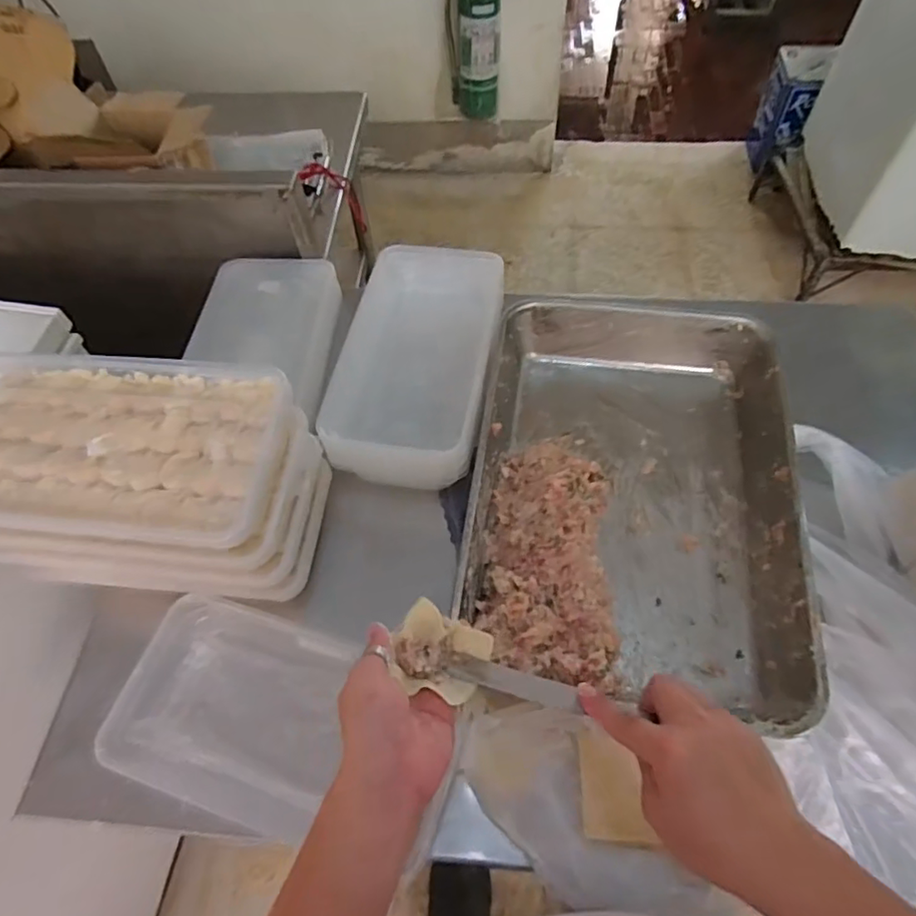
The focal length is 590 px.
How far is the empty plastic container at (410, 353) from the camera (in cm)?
73.4
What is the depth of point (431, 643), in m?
0.48
